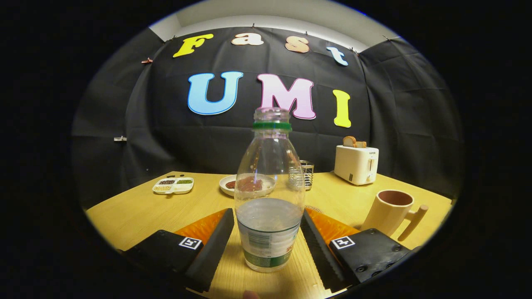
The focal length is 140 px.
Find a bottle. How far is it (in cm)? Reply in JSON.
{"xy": [270, 179], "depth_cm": 10.4}
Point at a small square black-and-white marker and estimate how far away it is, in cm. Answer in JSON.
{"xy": [191, 243], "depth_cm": 6.2}
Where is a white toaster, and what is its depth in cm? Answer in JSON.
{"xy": [357, 159], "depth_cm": 44.4}
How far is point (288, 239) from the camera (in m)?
0.11
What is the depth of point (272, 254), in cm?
10.6
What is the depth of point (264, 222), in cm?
10.2
